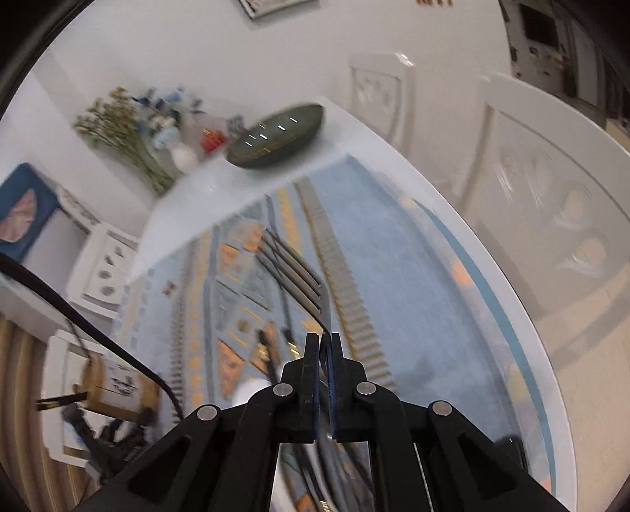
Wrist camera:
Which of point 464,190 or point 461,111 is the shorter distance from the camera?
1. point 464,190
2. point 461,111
2.
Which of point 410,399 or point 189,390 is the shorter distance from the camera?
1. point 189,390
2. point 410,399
2.
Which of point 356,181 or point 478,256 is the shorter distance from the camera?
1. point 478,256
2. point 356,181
1.
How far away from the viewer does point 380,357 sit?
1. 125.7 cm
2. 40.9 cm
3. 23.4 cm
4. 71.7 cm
3.
